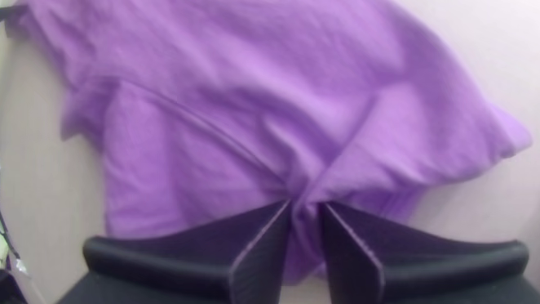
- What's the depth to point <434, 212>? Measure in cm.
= 13
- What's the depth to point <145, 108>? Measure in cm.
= 13
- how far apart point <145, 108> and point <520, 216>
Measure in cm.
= 21
